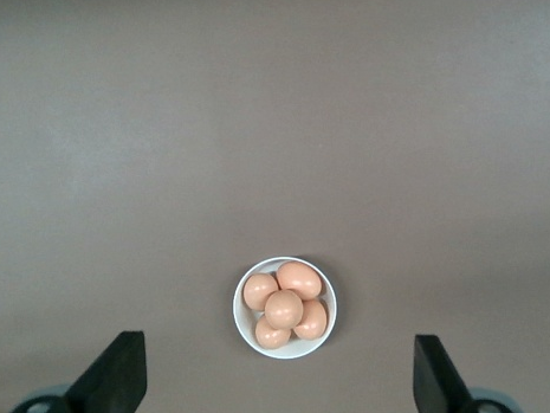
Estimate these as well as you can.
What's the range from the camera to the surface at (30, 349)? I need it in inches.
24.4 in.

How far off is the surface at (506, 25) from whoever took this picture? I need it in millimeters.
524 mm.

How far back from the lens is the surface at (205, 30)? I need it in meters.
0.560 m.

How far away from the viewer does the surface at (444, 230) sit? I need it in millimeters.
554 mm.

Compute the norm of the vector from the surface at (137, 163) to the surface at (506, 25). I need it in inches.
19.2 in.

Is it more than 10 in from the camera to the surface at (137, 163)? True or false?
True.

